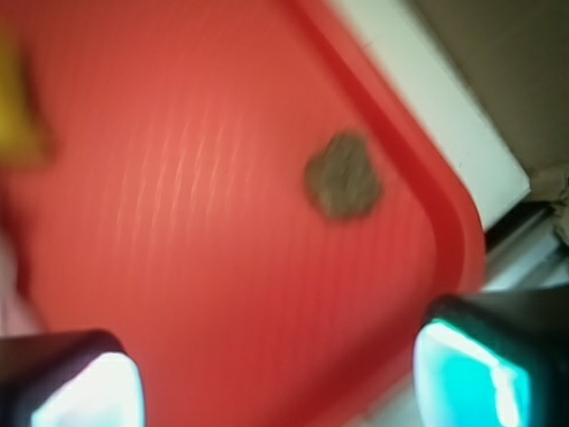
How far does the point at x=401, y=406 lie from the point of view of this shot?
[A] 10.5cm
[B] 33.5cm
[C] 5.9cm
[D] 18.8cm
D

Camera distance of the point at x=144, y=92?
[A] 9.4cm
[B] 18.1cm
B

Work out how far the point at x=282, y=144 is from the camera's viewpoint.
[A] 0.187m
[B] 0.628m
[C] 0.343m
A

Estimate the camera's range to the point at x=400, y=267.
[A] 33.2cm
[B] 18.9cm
B

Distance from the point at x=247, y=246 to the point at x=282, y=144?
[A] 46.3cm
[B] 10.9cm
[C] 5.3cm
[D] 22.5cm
C

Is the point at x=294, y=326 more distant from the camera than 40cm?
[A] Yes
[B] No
B

